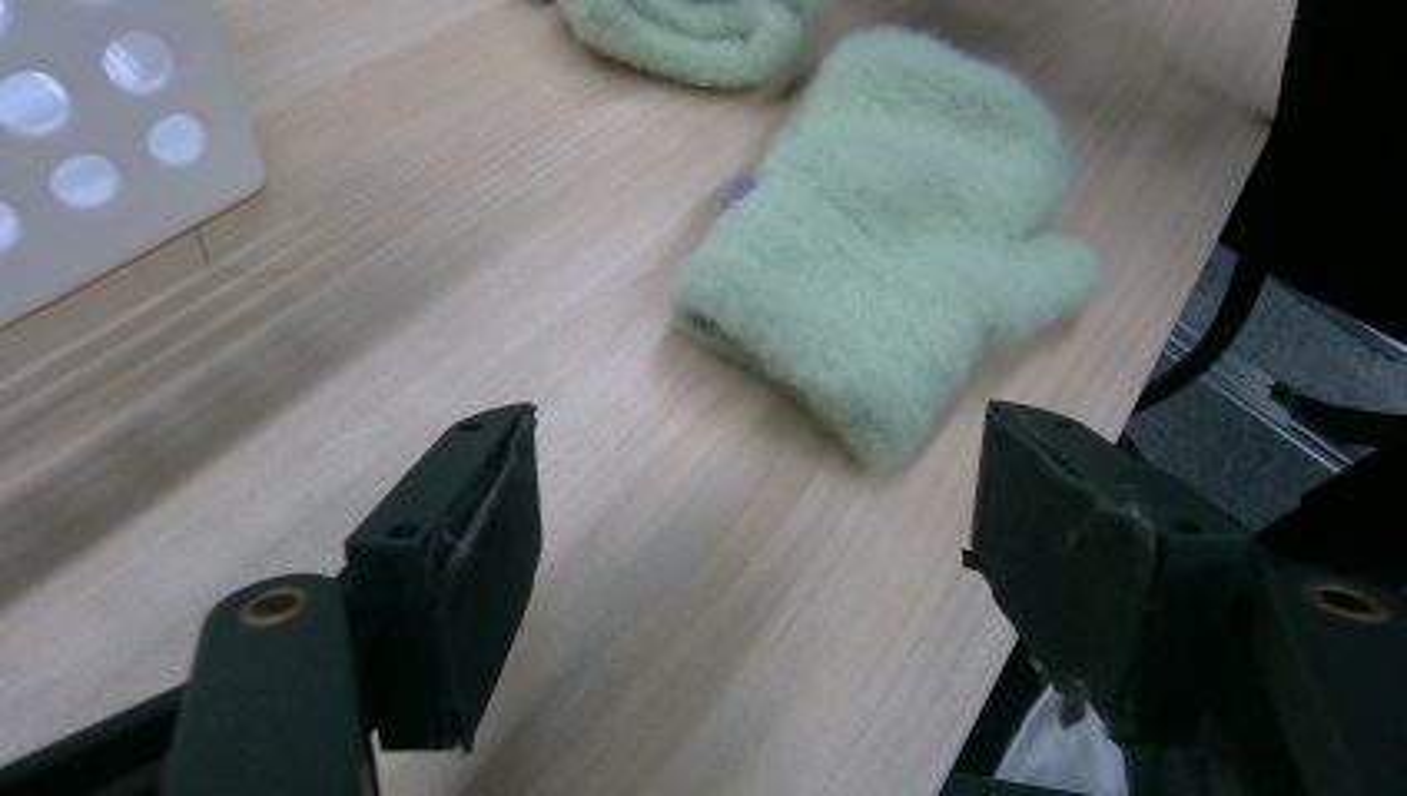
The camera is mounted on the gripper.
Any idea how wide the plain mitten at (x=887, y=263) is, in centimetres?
The plain mitten at (x=887, y=263): about 7.0 cm.
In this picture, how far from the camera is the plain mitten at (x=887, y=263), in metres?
Its depth is about 0.152 m.
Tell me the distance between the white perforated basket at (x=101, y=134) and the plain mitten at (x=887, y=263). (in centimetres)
Somewhere around 13.8 cm.
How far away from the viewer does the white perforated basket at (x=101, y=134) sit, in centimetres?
It's about 11.0 cm away.
